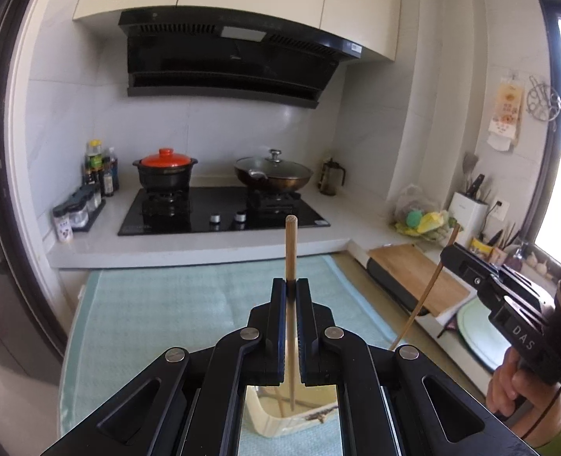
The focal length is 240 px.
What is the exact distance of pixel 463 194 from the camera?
754 mm

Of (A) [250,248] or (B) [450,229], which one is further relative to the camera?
(B) [450,229]

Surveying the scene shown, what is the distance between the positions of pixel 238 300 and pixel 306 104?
2.991 feet

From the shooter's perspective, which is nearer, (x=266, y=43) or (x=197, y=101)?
(x=266, y=43)

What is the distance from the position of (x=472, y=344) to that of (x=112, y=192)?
1.34 metres

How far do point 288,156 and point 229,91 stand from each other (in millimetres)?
466

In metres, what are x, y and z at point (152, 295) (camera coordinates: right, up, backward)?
(-0.317, -0.167, -0.520)

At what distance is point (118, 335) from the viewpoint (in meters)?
0.39

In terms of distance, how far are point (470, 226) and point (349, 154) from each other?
0.67 metres

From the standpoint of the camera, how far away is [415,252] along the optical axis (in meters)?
0.74

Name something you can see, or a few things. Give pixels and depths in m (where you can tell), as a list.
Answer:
- pale green textured mat (172,309): 0.501 m
- round light-wood chopstick (291,247)
- black glass gas hob (219,212)

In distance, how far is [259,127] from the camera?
1087 mm

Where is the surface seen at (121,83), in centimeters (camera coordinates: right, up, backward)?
(-70.6, 62.7, -74.2)

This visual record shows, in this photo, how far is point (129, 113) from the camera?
2.705ft

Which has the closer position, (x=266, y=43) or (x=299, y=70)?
(x=266, y=43)

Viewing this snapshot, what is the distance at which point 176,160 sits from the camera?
753 millimetres

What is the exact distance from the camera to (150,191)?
76.5 centimetres

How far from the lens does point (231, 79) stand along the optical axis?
2.794 feet
